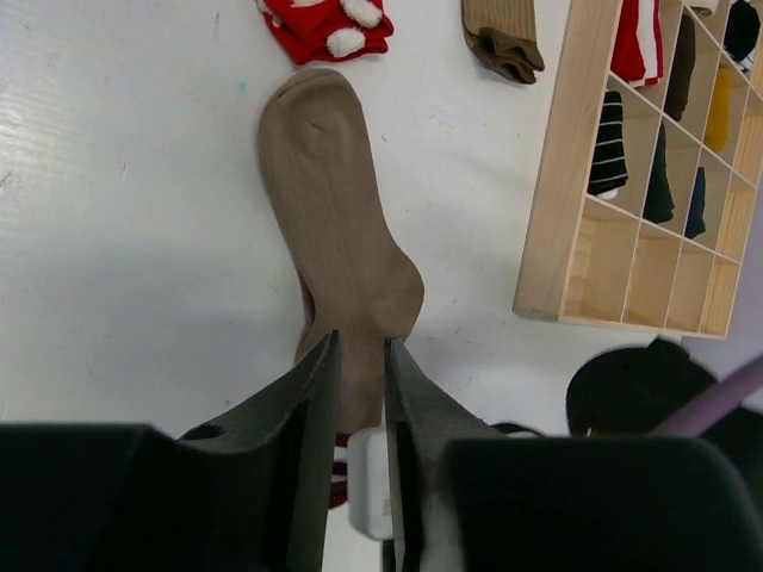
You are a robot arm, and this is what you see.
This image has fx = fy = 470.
Operator: Suppose a toy car drives from the brown sock at x=498, y=26 straight to the photo's left side. Does it have to cross the middle of the photo?
Robot: Yes
Operator: To get the tan sock at x=361, y=286 sliding away from the brown sock at x=498, y=26, which side of it do I hit, right or left, camera view?
Robot: Right
